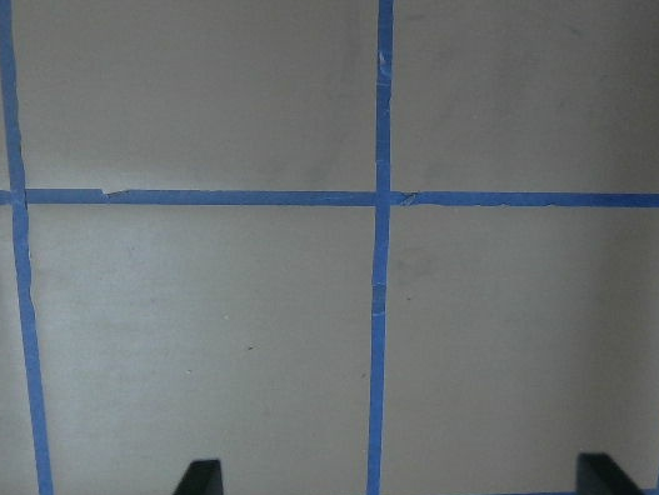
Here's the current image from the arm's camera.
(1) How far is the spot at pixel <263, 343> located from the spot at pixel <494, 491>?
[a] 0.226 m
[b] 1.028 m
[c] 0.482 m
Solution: [a] 0.226 m
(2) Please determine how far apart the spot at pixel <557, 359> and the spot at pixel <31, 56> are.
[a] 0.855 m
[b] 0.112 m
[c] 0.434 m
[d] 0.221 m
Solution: [c] 0.434 m
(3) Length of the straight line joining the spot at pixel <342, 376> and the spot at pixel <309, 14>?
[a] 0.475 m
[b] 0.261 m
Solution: [b] 0.261 m
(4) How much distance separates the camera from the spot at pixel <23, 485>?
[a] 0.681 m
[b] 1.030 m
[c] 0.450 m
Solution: [c] 0.450 m
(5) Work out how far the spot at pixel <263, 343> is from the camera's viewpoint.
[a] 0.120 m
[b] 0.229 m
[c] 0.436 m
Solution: [c] 0.436 m
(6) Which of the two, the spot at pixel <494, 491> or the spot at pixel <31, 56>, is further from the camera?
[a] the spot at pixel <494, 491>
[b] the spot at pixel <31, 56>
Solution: [a] the spot at pixel <494, 491>
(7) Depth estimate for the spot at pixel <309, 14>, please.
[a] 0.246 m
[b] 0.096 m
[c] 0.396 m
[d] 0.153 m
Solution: [c] 0.396 m
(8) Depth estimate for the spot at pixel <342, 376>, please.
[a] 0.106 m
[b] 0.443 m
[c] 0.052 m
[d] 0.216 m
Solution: [b] 0.443 m
